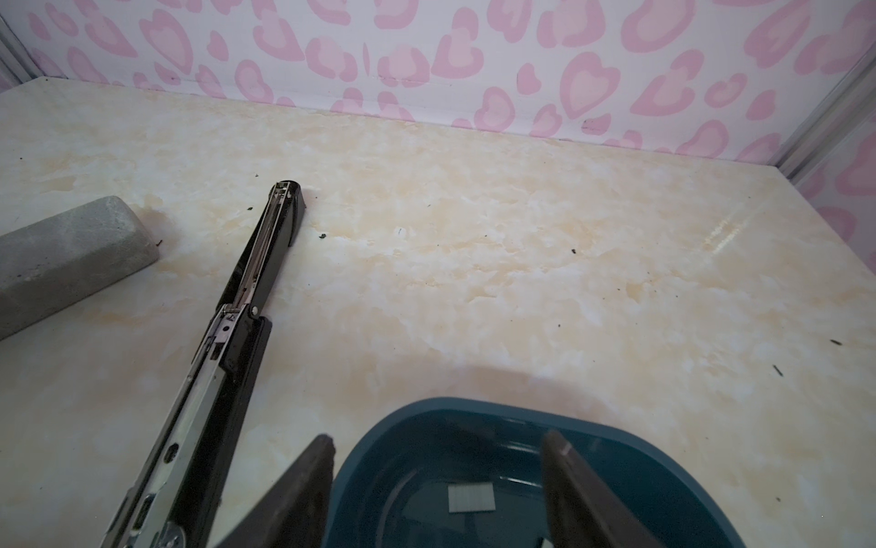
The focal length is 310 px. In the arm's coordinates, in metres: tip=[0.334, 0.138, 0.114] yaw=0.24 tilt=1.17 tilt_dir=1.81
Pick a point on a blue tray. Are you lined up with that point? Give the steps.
Blue tray: at (448, 440)
Where the gripper would land if it went straight down: (429, 497)
Error right in the picture ≈ 0.010 m
Error up in the picture ≈ 0.020 m
Picture right, in the arm's axes = (cos(yaw), sin(yaw)) = (cos(0.24), sin(0.24)) = (0.971, 0.238)
Picture up, in the arm's axes = (-sin(yaw), cos(yaw)) = (-0.238, 0.971)
Move = error right × picture right + error up × picture up = 0.010 × (0.971, 0.238) + 0.020 × (-0.238, 0.971) = (0.005, 0.022) m
Goal = tip + move = (0.334, 0.138) + (0.005, 0.022) = (0.339, 0.160) m
Length of the move = √(0.005² + 0.022²) = 0.023 m
Lined up (within 0.02 m)? 0.023 ≥ 0.02, so no
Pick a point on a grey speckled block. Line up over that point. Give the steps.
Grey speckled block: at (80, 250)
Where the gripper would land if it went straight down: (429, 497)
Error right in the picture ≈ -0.268 m
Error up in the picture ≈ 0.144 m
Picture right, in the arm's axes = (cos(yaw), sin(yaw)) = (cos(0.24), sin(0.24)) = (0.971, 0.238)
Picture up, in the arm's axes = (-sin(yaw), cos(yaw)) = (-0.238, 0.971)
Move = error right × picture right + error up × picture up = -0.268 × (0.971, 0.238) + 0.144 × (-0.238, 0.971) = (-0.294, 0.076) m
Goal = tip + move = (0.334, 0.138) + (-0.294, 0.076) = (0.040, 0.214) m
Length of the move = √((-0.294)² + 0.076²) = 0.304 m
Lined up before the move (within 0.02 m)? 0.304 ≥ 0.02, so no
